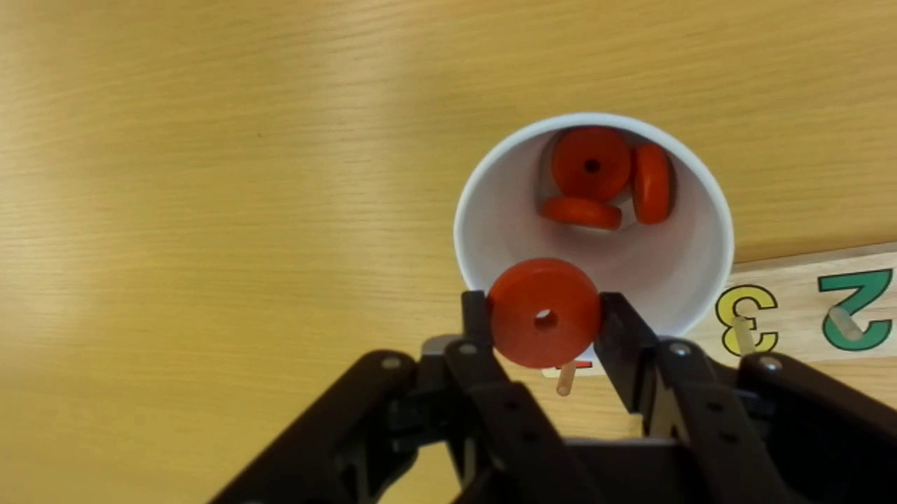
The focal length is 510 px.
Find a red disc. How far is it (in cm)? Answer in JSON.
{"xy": [568, 211], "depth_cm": 23.2}
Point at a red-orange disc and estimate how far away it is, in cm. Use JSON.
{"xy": [543, 292], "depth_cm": 16.2}
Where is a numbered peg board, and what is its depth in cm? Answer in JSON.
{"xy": [783, 291], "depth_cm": 25.0}
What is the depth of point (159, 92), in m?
0.337
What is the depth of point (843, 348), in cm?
25.2
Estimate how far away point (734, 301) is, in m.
0.259
